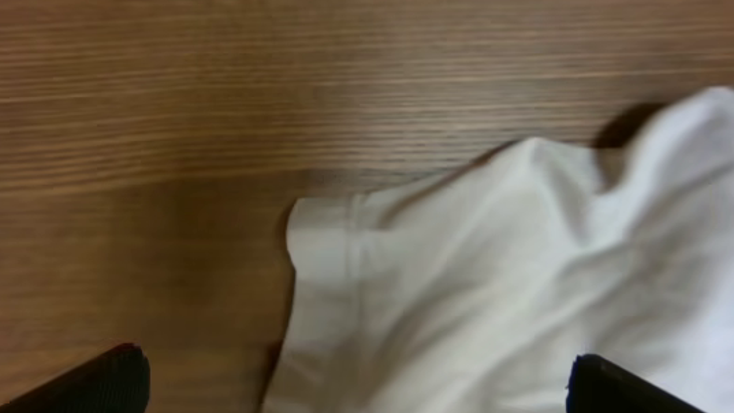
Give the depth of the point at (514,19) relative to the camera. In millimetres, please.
Approx. 218 mm

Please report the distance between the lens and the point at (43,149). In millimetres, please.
Approx. 216 mm

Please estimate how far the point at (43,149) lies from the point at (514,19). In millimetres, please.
Approx. 241 mm

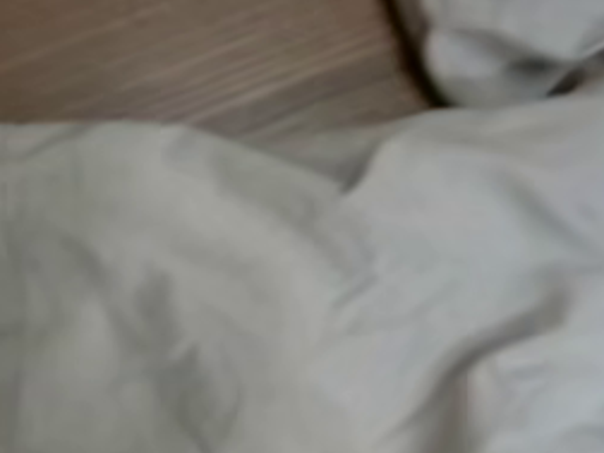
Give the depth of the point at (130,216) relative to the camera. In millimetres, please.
Approx. 285 mm

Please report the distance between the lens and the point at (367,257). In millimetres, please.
Approx. 307 mm

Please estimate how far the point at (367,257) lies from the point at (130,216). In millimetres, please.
Approx. 92 mm

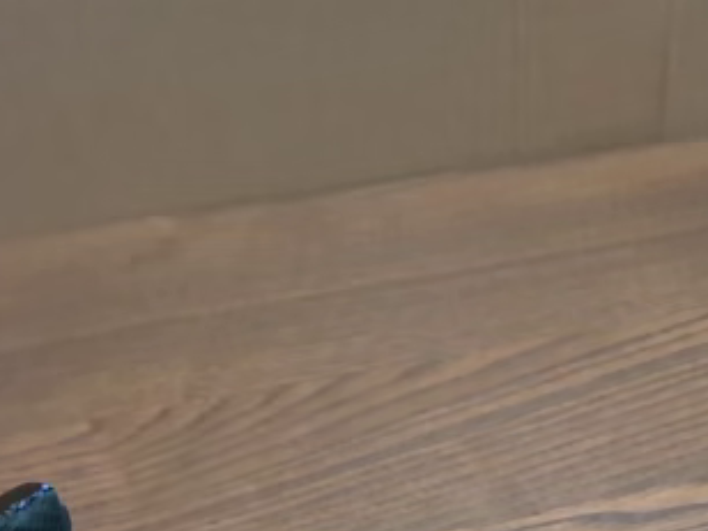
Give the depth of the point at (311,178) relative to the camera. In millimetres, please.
Approx. 627 mm

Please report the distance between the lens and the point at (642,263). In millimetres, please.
Approx. 474 mm

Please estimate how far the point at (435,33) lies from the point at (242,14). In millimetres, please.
Approx. 148 mm

